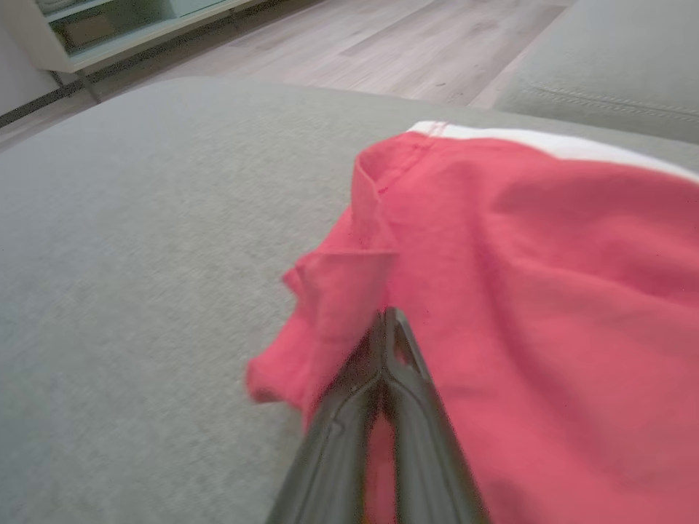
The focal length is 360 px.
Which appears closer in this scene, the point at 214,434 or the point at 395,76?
the point at 214,434

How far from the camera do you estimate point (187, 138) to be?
0.998 ft

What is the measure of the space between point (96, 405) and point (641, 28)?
605 millimetres

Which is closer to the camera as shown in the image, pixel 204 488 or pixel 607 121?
pixel 204 488

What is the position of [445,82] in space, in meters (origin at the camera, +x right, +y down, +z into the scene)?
(0.338, -0.624, 1.275)

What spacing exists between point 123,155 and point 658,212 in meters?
0.348

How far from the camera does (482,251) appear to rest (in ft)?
0.329

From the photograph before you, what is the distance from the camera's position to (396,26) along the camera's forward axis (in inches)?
72.22

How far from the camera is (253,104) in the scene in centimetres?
34.7

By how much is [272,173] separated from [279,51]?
186.2cm

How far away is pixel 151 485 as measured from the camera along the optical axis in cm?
11.6

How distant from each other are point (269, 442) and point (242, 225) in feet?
0.393

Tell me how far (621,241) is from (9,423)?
9.16 inches

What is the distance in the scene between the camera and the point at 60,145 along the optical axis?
14.20 inches

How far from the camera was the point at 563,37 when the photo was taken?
1.456 feet

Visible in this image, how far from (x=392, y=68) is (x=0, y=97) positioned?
1.687m

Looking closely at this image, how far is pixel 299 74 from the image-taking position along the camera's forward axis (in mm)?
1540

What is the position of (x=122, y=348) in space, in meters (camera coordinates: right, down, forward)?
(-0.098, 0.038, 0.159)

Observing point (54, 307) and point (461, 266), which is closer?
point (461, 266)

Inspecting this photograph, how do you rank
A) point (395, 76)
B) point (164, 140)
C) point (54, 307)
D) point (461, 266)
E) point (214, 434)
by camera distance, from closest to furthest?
1. point (461, 266)
2. point (214, 434)
3. point (54, 307)
4. point (164, 140)
5. point (395, 76)

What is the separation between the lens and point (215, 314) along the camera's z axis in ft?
0.526

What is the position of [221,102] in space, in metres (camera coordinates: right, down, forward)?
(-0.122, -0.153, 0.366)

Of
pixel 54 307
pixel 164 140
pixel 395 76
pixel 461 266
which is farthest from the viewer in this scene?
pixel 395 76
